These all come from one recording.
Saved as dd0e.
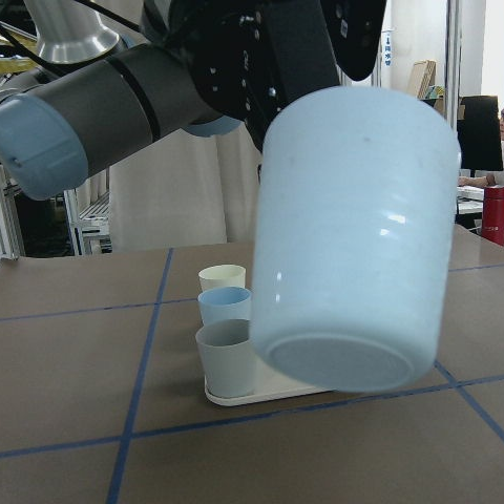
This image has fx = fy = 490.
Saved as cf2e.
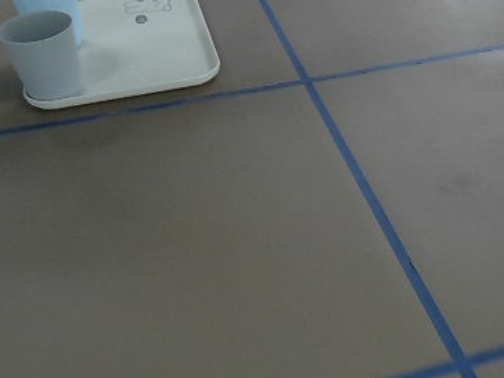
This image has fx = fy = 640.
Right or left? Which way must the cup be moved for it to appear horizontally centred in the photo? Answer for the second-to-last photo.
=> Left
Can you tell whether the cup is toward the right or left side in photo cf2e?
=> Left
